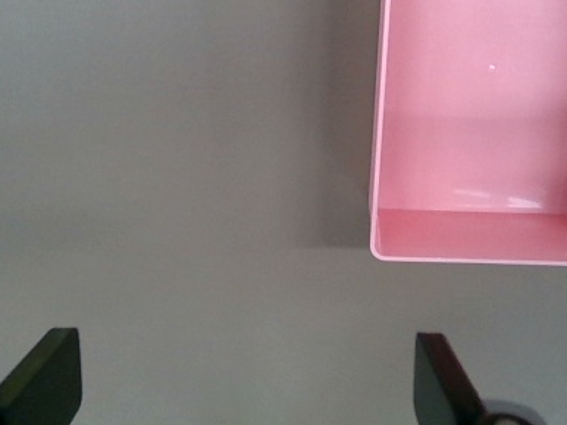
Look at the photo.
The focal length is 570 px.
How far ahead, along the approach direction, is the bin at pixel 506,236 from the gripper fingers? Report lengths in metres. 0.379 m
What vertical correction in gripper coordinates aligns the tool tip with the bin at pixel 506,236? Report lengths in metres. down: 0.082 m
